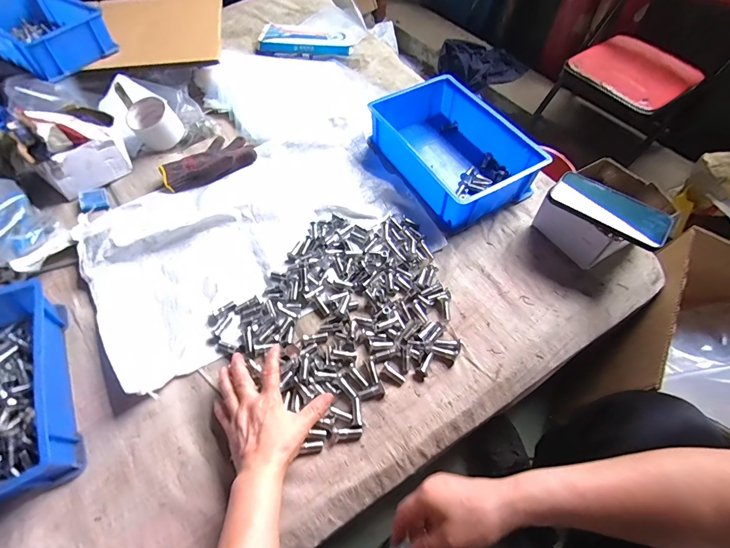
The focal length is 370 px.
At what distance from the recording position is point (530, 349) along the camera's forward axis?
525 mm

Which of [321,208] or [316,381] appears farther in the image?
[321,208]

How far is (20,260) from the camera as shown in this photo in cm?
58.9

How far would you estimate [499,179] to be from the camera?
27.09 inches

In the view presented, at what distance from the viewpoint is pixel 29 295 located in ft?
1.614

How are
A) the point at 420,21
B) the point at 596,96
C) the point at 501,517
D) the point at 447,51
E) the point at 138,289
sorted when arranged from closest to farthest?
1. the point at 501,517
2. the point at 138,289
3. the point at 596,96
4. the point at 447,51
5. the point at 420,21

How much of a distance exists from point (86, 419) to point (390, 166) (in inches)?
24.54

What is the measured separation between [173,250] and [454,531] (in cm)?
55.9

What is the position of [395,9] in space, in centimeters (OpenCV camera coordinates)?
(13.4, -115.7, 161.8)

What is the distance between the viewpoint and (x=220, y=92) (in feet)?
2.716

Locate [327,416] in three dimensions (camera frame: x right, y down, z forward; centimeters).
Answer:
(-4.8, 18.1, 46.8)

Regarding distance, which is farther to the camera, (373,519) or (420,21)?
(420,21)

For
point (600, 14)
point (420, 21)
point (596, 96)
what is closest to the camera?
point (596, 96)

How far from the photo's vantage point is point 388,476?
449mm

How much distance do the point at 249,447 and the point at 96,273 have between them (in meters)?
0.388

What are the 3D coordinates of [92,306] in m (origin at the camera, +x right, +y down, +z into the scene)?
(-0.411, 0.049, 0.557)

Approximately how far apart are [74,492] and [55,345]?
18.5 cm

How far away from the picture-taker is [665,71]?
0.956m

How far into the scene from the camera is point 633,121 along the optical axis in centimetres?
111.2

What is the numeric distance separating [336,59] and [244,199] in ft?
1.687

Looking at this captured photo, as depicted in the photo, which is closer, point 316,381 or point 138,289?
point 316,381

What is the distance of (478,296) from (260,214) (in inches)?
15.45

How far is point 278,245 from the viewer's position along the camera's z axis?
2.047 feet
